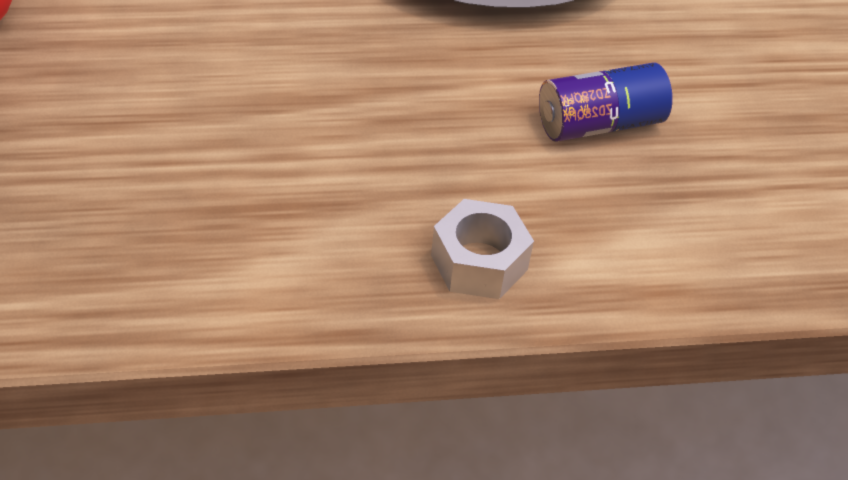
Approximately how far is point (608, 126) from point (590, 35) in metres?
0.08

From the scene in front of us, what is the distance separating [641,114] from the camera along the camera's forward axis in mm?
438

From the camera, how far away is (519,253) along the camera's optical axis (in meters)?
0.38

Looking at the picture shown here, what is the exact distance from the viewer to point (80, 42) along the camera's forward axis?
1.539 ft

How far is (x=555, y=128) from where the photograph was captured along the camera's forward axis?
43.7cm

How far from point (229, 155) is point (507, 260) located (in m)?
0.13

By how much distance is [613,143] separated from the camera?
1.467 ft

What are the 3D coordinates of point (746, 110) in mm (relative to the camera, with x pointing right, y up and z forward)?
(143, 58, 467)

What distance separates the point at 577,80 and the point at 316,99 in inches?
4.40

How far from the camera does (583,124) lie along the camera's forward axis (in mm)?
432

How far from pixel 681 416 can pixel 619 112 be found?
715 millimetres

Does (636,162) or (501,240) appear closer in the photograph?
(501,240)

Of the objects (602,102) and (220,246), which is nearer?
(220,246)

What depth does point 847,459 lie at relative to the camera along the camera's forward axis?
106.2 centimetres

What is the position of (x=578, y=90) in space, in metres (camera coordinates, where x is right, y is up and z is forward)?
(0.063, 0.061, 0.429)

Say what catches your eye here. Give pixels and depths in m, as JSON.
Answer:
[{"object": "battery", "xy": [605, 101], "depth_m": 0.431}]

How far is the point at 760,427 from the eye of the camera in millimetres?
1081

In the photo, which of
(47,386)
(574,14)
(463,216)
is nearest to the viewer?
(47,386)
